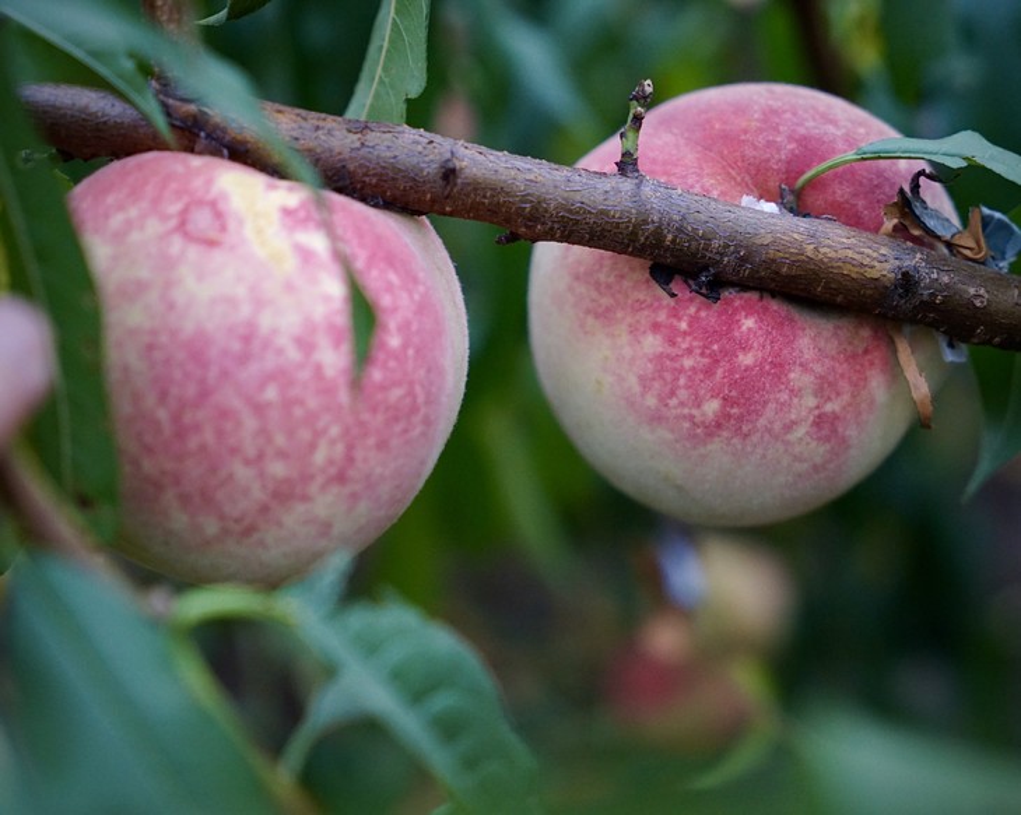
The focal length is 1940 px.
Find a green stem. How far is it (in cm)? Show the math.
Position in the image: (230, 606)
Edges: (171, 610), (293, 606)
Size in the image = sqrt((293 - 171)^2 + (610 - 606)^2) = 122 px
True size: about 2.1 cm
Distance = focal length * true size / size in the image = 1940 * 2.1 / 122 = 33.4 cm
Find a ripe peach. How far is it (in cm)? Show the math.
Position in the image: (739, 352)
Edges: (693, 520), (772, 84)
Size in the image = sqrt((772 - 693)^2 + (520 - 84)^2) = 443 px
True size: about 7.6 cm
Distance = focal length * true size / size in the image = 1940 * 7.6 / 443 = 33.3 cm
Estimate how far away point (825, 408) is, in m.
0.326
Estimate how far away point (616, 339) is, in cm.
32.7
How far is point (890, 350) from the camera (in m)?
0.332
